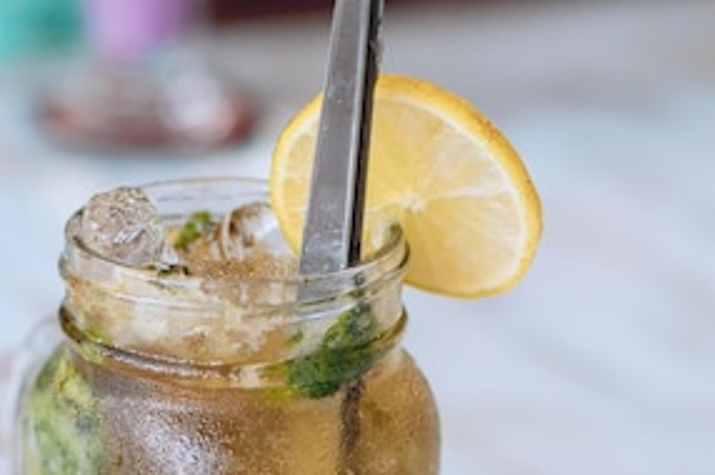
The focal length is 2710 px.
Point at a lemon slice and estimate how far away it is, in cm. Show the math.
Pixel: (428, 188)
Edges: (291, 121), (536, 241)
Size in pixels = sqrt((536 - 291)**2 + (241 - 121)**2) = 273 px
Real size ~ 5.6 cm
Distance = focal length * real size / size in pixels = 2710 * 5.6 / 273 = 55.6 cm
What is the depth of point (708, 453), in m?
0.80
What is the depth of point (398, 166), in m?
0.56
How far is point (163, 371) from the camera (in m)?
0.54
